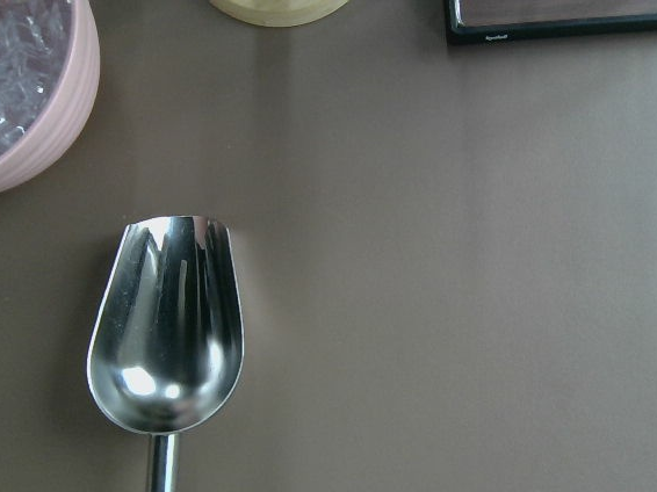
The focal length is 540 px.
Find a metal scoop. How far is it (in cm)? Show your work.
Location: (170, 325)
Edges: (86, 366), (226, 399)
Apparent span = sqrt((226 - 86)^2 + (399 - 366)^2) = 144 px
True span: about 9.1 cm
Distance from the camera = focal length * true span / apparent span = 540 * 9.1 / 144 = 34.1 cm
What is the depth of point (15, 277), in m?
0.383
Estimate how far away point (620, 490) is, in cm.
37.8
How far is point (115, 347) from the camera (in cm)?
34.8
